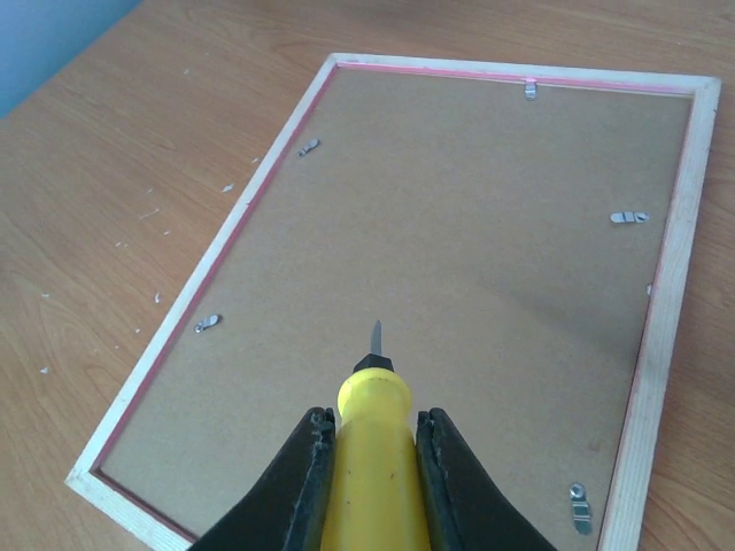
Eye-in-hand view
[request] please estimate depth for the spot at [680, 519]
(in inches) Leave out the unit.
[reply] 8.8
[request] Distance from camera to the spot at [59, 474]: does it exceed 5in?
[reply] Yep
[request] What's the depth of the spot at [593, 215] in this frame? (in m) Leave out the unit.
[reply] 0.314
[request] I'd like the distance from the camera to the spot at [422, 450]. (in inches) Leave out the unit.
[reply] 3.0
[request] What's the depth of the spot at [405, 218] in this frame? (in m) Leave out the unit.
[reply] 0.353
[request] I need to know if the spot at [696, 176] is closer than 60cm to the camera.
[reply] Yep
